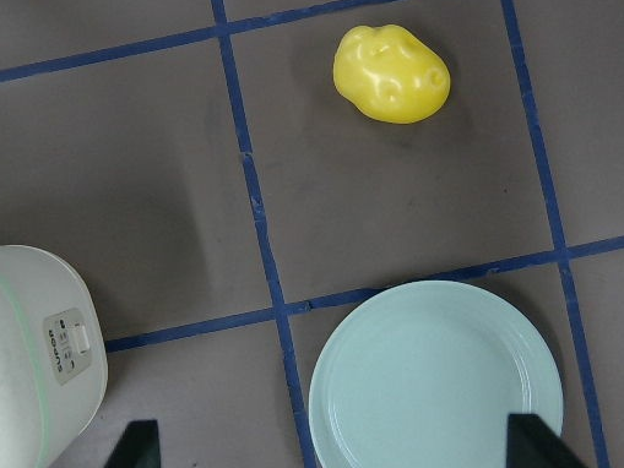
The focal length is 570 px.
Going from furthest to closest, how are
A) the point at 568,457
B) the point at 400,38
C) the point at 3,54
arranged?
the point at 3,54
the point at 400,38
the point at 568,457

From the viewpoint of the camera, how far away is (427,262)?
18.94 inches

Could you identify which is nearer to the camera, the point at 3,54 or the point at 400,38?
the point at 400,38

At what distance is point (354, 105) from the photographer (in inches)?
18.78

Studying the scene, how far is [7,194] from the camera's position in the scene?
1.537 ft

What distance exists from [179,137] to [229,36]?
3.79 inches

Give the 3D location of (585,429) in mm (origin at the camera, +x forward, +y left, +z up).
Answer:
(486, -229, -164)

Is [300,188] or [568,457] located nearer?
[568,457]

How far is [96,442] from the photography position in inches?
18.60

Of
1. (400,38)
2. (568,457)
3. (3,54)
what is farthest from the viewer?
(3,54)

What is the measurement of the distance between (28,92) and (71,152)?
0.063m

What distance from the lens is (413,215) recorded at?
480 mm

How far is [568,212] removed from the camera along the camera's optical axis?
484 millimetres

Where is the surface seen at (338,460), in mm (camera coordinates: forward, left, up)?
(467, -22, -184)

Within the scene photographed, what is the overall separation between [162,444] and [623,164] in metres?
0.454

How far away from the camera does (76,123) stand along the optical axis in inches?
18.49

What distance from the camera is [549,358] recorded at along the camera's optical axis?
18.40 inches

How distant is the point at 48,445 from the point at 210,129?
26.6 centimetres

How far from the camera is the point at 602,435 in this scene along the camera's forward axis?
1.598 feet

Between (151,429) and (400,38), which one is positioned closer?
(151,429)

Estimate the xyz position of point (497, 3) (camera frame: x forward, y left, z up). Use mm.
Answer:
(480, -157, 196)

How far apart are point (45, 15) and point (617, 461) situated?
612mm

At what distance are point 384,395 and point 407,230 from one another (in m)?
0.137
